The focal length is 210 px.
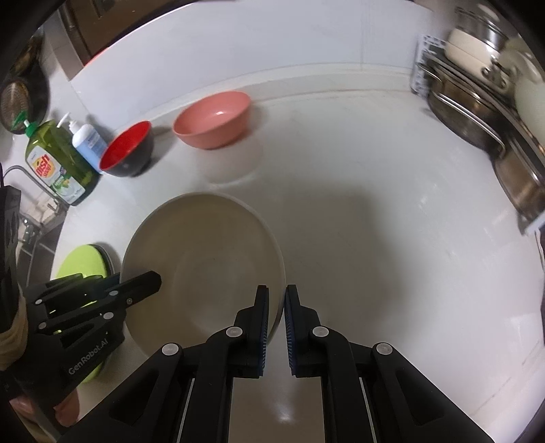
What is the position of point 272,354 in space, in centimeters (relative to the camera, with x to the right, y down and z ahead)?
(-0.3, 9.8, 15.2)

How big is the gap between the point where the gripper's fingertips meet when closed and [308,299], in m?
0.052

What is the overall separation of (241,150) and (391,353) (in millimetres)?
277

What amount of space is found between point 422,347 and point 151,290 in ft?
0.750

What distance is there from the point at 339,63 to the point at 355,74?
35mm

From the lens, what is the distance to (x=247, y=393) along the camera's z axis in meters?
0.139

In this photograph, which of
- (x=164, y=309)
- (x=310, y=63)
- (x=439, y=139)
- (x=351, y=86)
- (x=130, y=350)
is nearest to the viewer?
(x=164, y=309)

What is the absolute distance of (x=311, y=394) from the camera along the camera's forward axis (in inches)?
5.22

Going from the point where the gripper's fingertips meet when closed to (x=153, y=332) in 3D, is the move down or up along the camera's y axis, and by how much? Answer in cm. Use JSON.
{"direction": "down", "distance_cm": 3.2}

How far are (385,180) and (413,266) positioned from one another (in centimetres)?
10.4

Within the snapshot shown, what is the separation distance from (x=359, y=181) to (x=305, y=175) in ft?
0.203

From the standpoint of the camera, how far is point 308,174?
0.232 meters

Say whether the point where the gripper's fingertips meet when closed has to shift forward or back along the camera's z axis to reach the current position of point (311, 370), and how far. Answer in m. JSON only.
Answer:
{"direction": "back", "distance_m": 0.063}

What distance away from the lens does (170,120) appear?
32.3 cm

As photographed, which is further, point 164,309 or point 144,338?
point 164,309

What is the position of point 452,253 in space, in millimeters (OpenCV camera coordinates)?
(186, 20, 162)

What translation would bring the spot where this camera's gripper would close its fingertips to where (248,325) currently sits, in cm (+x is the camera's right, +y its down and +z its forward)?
(-1.3, 0.3, -4.3)

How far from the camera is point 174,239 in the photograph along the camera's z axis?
0.497ft

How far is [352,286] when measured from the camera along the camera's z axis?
169mm

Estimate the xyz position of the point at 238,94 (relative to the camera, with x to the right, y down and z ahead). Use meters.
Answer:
(-0.056, -0.214, 0.267)

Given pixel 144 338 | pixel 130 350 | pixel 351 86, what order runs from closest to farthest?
1. pixel 144 338
2. pixel 130 350
3. pixel 351 86

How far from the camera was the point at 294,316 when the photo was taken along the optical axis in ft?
0.297

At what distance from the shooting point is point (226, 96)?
277mm

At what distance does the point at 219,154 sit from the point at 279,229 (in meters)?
0.151

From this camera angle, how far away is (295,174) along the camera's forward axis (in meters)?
0.234

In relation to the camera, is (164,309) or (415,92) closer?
(164,309)

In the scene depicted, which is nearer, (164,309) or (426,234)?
(164,309)
